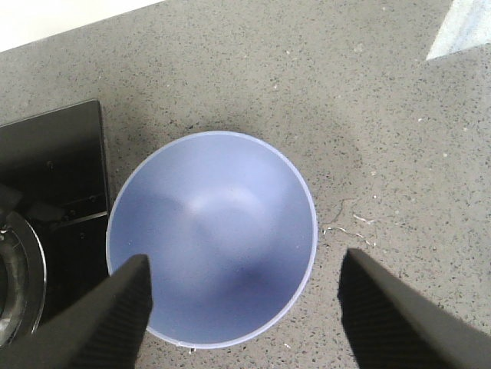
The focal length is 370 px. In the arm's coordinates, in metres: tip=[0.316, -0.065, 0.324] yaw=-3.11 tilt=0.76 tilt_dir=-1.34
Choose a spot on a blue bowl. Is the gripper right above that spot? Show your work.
Blue bowl: pixel (217, 207)
Spot straight below the gripper: (292, 303)
Offset right in the image ~ -0.064 m
Offset up in the image ~ 0.087 m
Image right, in the arm's axes = (cos(yaw), sin(yaw)) = (cos(-3.11), sin(-3.11)) = (-1.000, -0.032)
Image up, in the arm's axes = (-sin(yaw), cos(yaw)) = (0.032, -1.000)
Move = offset right * image right + offset up * image up = -0.064 * (-1.000, -0.032) + 0.087 * (0.032, -1.000) = (0.067, -0.085) m
Goal = tip + move = (0.316, -0.065) + (0.067, -0.085) = (0.383, -0.150) m
Distance to move = sqrt(0.067**2 + (-0.085)**2) = 0.108 m
Lined up (within 0.02 m)? 0.108 >= 0.02, so no
